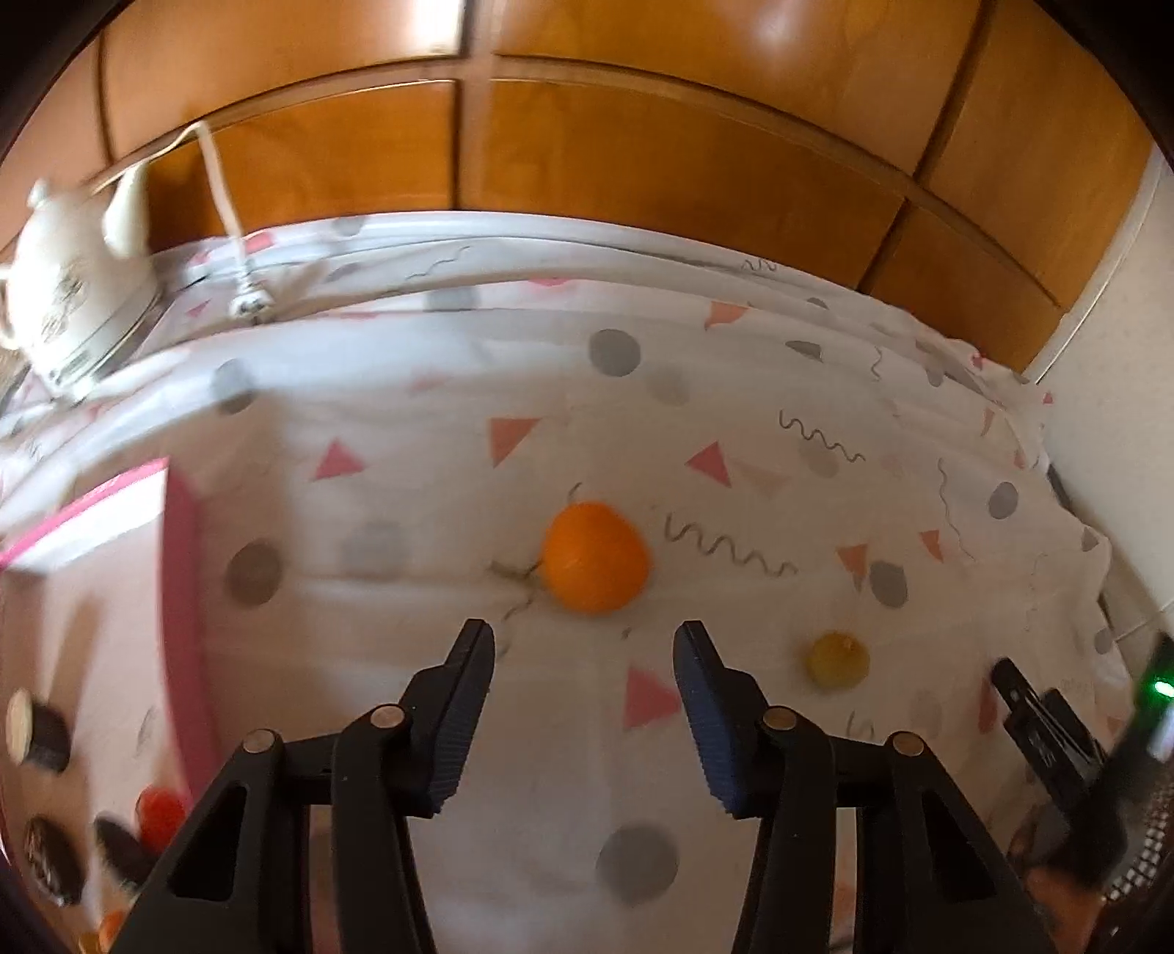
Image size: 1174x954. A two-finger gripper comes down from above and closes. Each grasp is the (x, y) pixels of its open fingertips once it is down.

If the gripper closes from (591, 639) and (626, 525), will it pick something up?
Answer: Yes

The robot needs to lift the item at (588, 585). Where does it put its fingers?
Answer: [[506, 547], [673, 595]]

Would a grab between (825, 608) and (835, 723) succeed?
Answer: Yes

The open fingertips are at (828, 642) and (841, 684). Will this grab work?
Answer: No

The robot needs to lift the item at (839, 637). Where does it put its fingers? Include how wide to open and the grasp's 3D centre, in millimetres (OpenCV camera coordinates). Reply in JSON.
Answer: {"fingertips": [[812, 615], [848, 713]], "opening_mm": 48, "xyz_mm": [107, 66, 166]}

